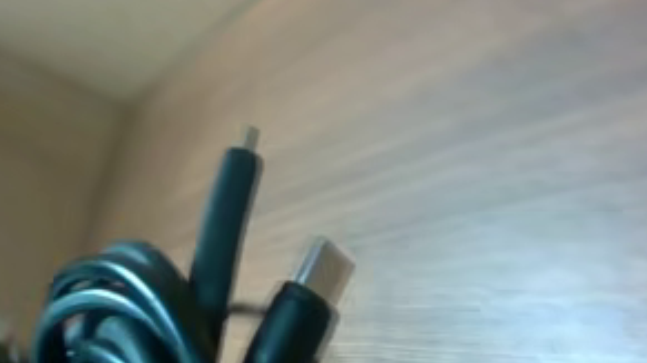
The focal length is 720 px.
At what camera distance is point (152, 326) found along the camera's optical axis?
0.088m

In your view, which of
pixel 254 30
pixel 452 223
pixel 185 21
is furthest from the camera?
pixel 185 21

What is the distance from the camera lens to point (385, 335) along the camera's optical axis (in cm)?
39.8

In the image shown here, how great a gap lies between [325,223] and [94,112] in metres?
0.612

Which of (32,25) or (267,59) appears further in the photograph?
(32,25)

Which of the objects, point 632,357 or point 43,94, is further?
point 43,94

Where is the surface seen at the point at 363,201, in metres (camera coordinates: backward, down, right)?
(-0.464, 0.013, 0.023)

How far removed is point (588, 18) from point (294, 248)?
0.228m

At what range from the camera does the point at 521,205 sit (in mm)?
360

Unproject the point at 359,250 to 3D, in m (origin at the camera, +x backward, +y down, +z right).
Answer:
(-0.446, 0.042, 0.020)

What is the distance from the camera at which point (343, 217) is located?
18.61 inches

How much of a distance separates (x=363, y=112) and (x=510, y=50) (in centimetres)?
12.0

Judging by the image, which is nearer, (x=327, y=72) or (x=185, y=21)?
(x=327, y=72)

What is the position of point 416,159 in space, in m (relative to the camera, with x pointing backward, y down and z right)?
(-0.438, -0.012, 0.052)

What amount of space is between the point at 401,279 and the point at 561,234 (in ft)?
0.321

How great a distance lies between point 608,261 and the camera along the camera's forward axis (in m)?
0.312

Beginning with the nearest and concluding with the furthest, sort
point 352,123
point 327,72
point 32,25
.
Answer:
point 352,123
point 327,72
point 32,25

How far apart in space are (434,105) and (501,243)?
11.2 centimetres

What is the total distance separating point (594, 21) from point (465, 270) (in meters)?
0.129

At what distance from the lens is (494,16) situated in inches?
16.96

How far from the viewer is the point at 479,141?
1.311ft

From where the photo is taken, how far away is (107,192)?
37.29 inches

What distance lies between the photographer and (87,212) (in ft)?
3.172
